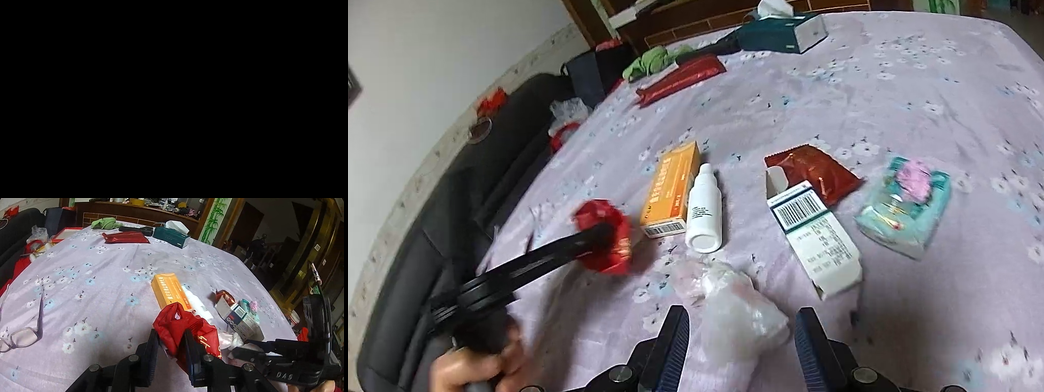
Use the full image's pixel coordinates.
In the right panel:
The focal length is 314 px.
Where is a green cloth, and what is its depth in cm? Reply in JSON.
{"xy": [652, 62], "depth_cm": 60.6}
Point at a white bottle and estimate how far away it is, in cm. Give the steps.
Pixel: (704, 208)
Edge pixels: (687, 208), (723, 208)
Size in pixels = 723 − 687 = 36 px
Physical size ≈ 3.0 cm
Depth = focal length × physical size ÷ size in pixels = 314 × 3.0 ÷ 36 = 26.2 cm
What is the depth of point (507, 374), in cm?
17.2
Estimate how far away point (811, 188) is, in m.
0.218
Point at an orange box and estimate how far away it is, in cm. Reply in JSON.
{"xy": [670, 190], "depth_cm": 29.4}
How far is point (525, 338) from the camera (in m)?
0.277
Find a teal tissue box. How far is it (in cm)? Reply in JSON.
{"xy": [782, 31], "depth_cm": 43.7}
